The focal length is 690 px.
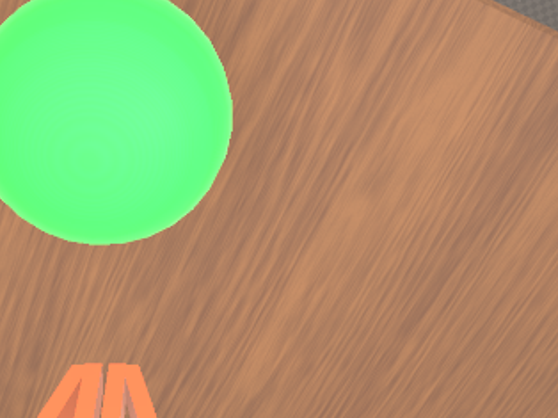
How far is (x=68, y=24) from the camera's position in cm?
14.4

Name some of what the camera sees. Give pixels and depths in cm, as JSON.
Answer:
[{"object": "ball", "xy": [100, 112], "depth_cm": 14.1}]

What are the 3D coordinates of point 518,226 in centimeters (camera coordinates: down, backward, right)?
(0.6, -24.6, 7.9)

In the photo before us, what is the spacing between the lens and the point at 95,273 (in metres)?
0.229

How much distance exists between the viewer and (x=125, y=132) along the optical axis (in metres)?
0.143

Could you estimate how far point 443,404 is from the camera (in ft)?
0.898

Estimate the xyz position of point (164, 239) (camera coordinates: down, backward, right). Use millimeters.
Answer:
(10, -228, -39)

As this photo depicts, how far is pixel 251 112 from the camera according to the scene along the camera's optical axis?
0.214 meters

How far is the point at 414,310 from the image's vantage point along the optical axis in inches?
10.00

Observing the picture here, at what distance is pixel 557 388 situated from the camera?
278 millimetres

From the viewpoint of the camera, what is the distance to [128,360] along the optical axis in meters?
0.245
